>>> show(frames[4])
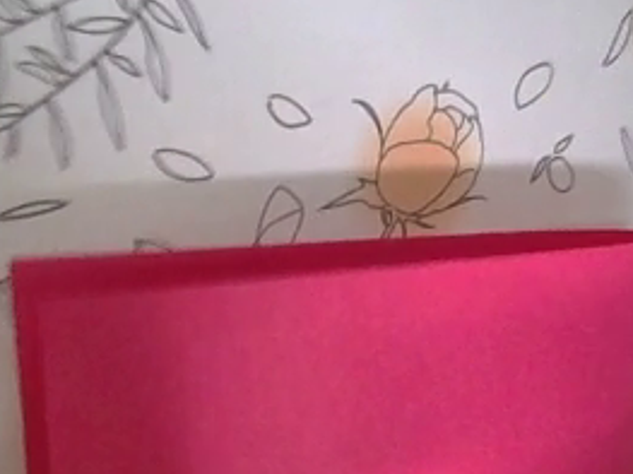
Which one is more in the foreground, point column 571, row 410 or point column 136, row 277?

point column 136, row 277

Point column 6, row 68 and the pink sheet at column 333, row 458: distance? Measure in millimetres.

60

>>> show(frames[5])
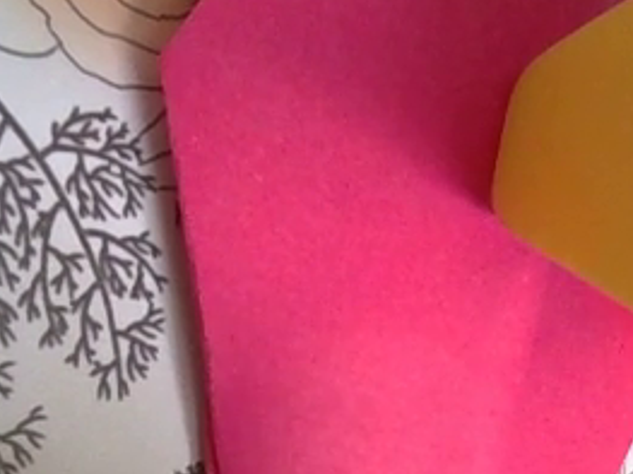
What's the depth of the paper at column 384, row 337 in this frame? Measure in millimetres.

93

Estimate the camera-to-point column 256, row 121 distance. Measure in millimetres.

85

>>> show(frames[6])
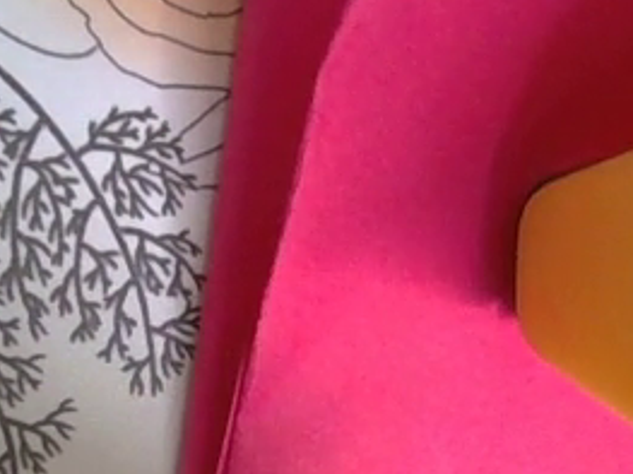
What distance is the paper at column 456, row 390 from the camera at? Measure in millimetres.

95

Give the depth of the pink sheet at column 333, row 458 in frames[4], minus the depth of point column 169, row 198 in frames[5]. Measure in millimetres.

34

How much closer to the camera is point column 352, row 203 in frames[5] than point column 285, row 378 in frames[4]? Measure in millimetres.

21

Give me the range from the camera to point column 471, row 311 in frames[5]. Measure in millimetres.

101

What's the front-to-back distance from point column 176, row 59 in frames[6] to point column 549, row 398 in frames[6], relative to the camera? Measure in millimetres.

24

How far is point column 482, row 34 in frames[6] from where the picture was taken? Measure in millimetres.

92

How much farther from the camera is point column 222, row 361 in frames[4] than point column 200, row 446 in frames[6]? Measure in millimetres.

27

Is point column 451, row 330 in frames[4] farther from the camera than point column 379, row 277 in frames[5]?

yep

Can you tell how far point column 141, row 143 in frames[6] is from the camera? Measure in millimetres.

78

